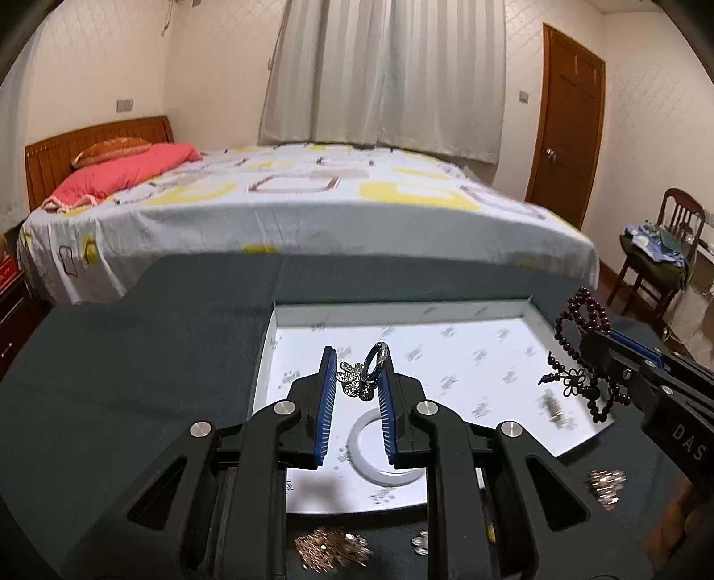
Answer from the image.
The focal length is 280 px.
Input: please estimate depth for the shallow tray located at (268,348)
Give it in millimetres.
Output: Maybe 249 mm.
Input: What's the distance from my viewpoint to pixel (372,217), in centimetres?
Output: 50 cm from the camera.
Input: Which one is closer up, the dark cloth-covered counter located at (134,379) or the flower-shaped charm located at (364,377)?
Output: Should be the flower-shaped charm.
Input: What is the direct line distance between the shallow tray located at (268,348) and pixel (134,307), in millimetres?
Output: Straight line: 240 mm.
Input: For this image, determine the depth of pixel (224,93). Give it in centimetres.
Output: 142 cm.
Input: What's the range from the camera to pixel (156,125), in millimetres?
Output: Pixel (156,125) sits about 1334 mm away.
